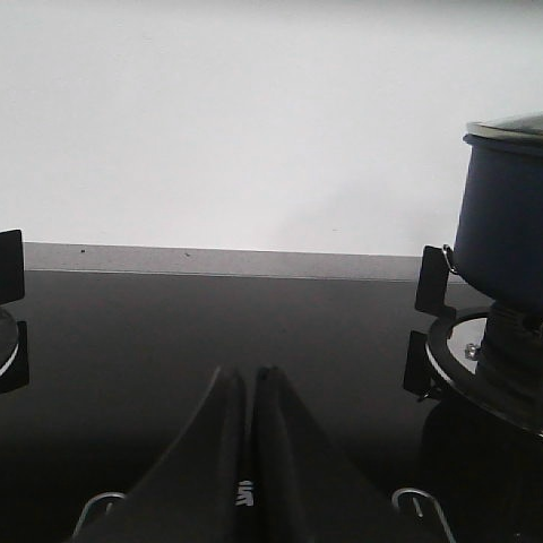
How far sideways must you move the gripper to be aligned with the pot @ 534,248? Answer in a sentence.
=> I need to move sideways to line up with the pot @ 534,248, and the move is 0.145 meters to the right.
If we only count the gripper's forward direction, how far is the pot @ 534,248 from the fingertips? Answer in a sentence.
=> Counting only the direction the gripper points, the pot @ 534,248 is ahead of the jaw tips by 0.166 meters.
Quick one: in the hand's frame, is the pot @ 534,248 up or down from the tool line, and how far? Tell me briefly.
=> Shift 0.027 meters down.
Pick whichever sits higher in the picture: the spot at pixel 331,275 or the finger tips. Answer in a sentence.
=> In the picture, the spot at pixel 331,275 appears higher than the finger tips.
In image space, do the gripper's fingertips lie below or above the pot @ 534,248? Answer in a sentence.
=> The gripper's fingertips appear below the pot @ 534,248 in the photo.
